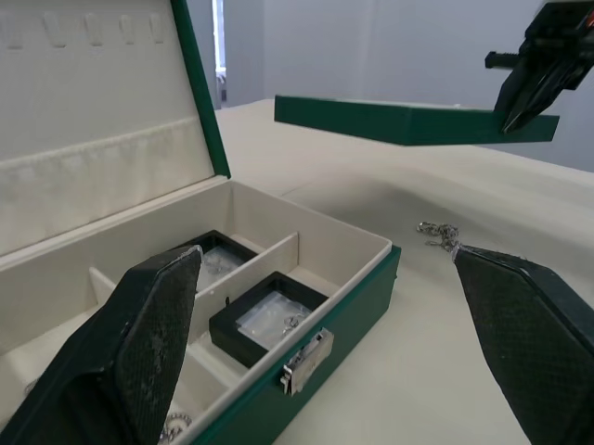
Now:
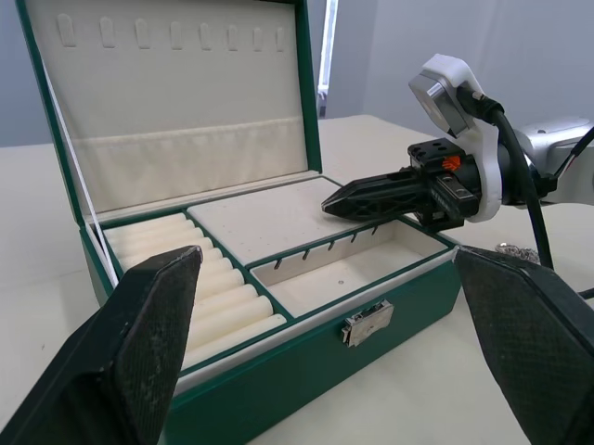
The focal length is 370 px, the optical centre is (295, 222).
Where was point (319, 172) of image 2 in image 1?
[228, 177]
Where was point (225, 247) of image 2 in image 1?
hidden
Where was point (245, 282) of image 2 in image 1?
hidden
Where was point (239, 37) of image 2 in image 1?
[105, 28]
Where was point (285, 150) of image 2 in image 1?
[185, 157]
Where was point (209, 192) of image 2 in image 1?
[98, 222]
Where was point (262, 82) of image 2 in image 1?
[143, 81]
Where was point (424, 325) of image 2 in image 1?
[364, 333]
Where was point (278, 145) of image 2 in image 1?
[176, 152]
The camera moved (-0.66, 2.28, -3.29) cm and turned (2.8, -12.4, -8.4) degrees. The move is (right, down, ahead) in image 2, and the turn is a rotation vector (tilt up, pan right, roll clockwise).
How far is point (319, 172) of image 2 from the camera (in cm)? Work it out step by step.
In image 1: (228, 177)
Lens distortion: small
Corrected for the turn = (228, 177) rotated by (-2.8, 12.4, 8.4) degrees = (314, 192)
Disparity in y = 192 − 172 = 20 px
Pixels from centre = 192 − 222 = -30 px
Depth = (focal length × move down − pixels from centre × move ahead) ÷ disparity = (370 × 2.28 − (-30) × (-3.29)) ÷ 20 = (843.6 − 98.7) ÷ 20 = 744.9 ÷ 20 = 37.2 cm
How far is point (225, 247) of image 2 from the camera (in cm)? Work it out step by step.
In image 1: hidden, so can't triangulate
Depth ≈ 25.0 cm
